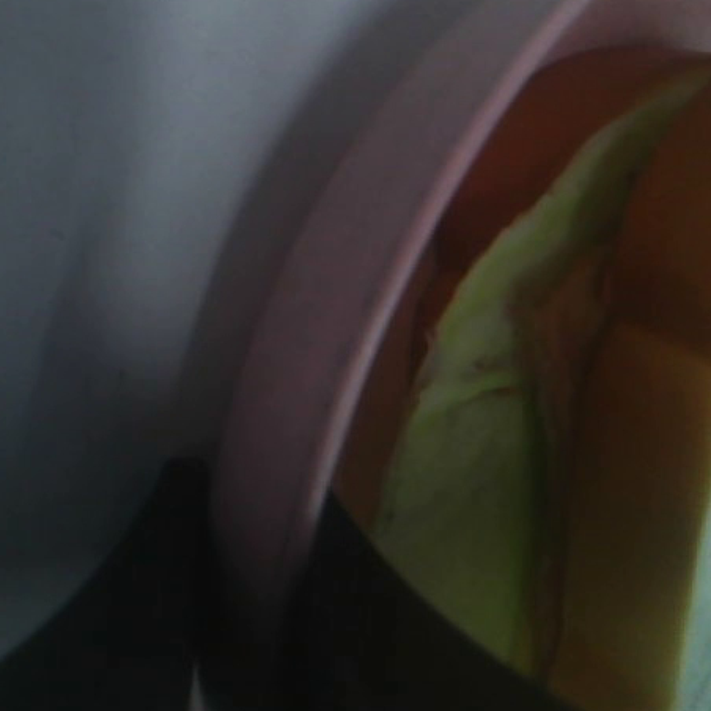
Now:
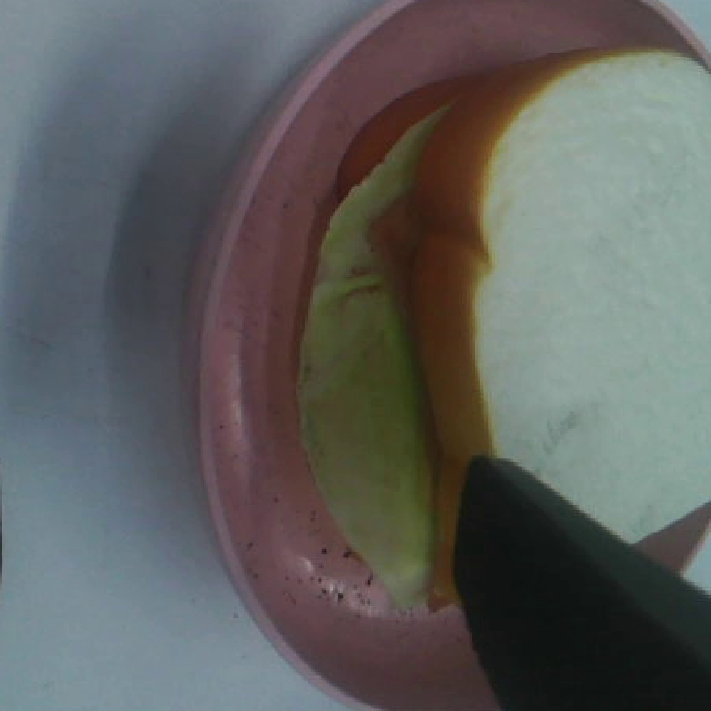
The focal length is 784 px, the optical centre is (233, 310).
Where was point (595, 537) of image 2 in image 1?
on the gripper
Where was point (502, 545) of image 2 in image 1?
on the gripper
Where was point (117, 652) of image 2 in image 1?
out of view
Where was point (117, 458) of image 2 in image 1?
hidden
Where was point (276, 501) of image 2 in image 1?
hidden
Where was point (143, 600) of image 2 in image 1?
out of view
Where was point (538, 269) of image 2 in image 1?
out of view
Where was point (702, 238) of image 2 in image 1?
out of view
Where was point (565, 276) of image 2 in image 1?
out of view
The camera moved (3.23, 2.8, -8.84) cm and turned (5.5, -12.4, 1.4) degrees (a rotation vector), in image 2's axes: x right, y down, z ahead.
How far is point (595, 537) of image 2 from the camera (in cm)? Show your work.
Match in image 1: it moves with the camera, so can't triangulate
Depth: about 9.3 cm
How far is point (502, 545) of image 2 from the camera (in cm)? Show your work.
Match in image 1: it moves with the camera, so can't triangulate
Depth: about 10.6 cm
